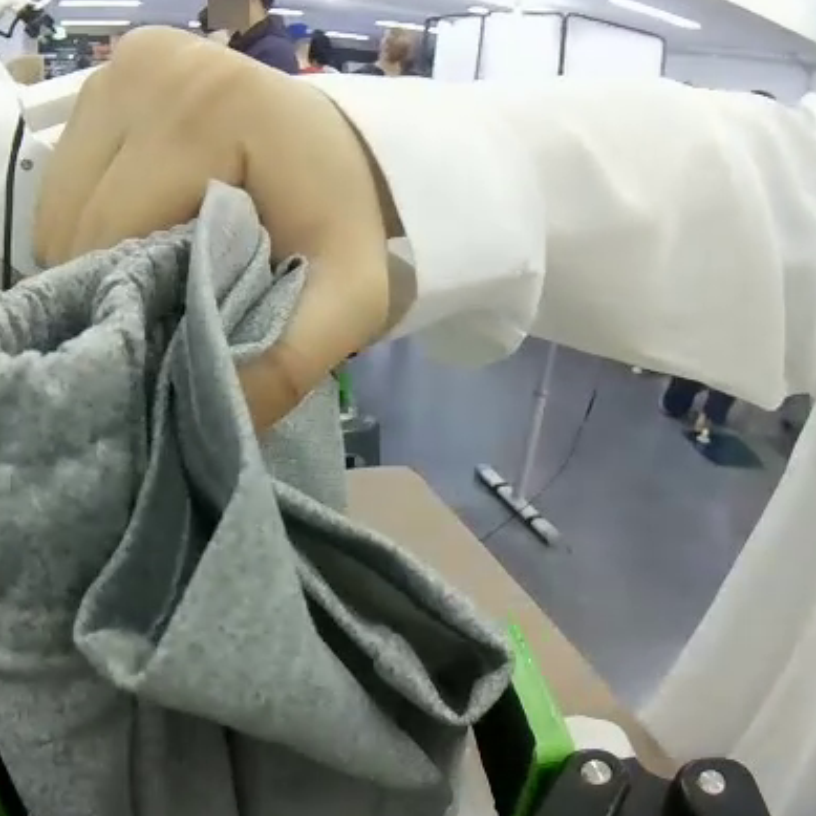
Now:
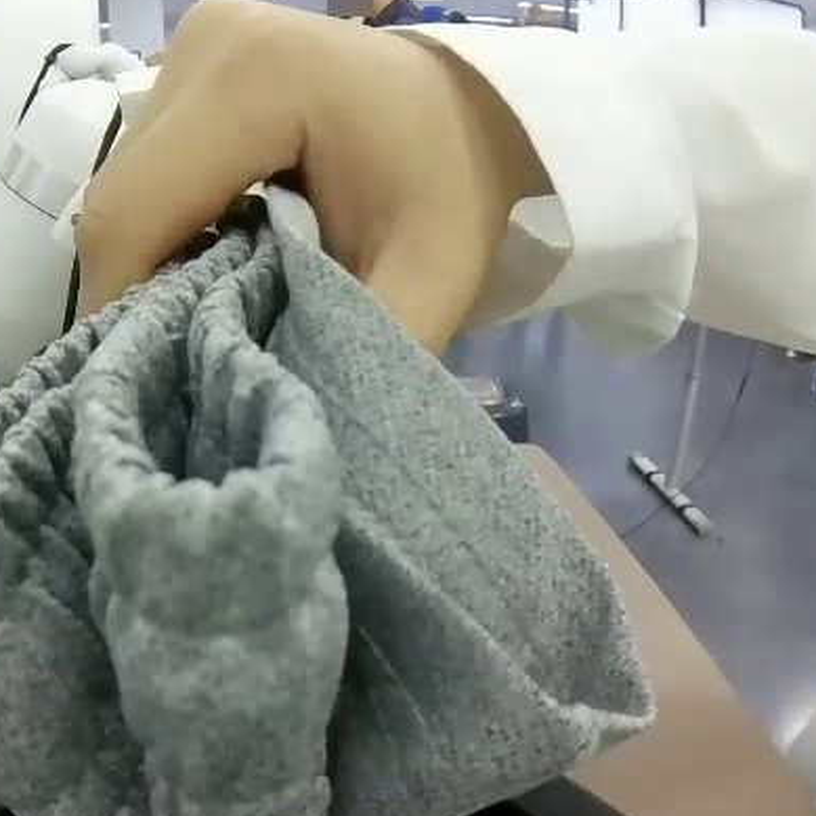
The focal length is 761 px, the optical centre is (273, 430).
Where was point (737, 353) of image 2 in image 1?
[582, 368]
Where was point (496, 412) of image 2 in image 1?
[350, 425]
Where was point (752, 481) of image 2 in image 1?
[599, 492]
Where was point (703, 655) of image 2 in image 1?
[585, 660]
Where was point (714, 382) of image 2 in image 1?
[559, 397]
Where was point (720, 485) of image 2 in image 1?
[568, 496]
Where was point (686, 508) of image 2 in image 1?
[535, 519]
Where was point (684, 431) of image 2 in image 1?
[533, 444]
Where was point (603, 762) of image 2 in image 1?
hidden
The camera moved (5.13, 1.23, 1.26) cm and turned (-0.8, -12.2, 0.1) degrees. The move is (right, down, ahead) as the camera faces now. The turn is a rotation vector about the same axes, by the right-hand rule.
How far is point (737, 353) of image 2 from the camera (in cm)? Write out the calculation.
In image 1: (582, 368)
Lens distortion: too large to triangulate
Depth ~ 334.8 cm
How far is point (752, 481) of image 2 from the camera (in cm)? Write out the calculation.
In image 1: (599, 492)
Lens distortion: too large to triangulate
Depth ~ 228.4 cm
